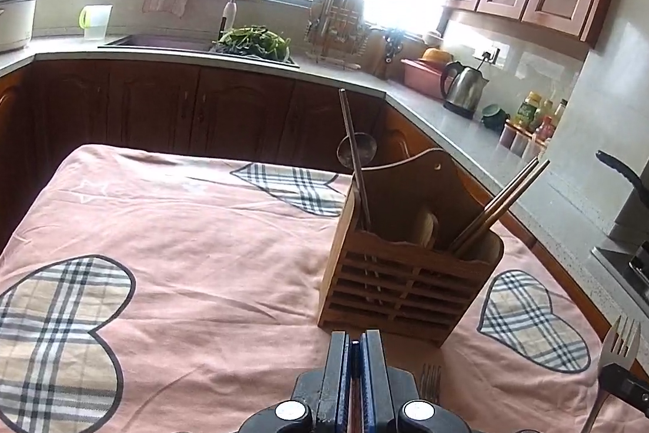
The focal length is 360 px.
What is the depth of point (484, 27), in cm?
156.0
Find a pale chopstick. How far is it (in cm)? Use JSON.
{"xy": [497, 214], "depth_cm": 33.4}
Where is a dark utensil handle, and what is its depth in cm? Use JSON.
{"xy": [605, 158], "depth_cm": 57.8}
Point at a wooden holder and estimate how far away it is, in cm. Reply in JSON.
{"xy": [386, 283], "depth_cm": 32.7}
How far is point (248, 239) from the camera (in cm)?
42.5
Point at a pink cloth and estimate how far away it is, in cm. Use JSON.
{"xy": [213, 339], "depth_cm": 29.8}
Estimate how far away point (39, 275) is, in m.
0.27
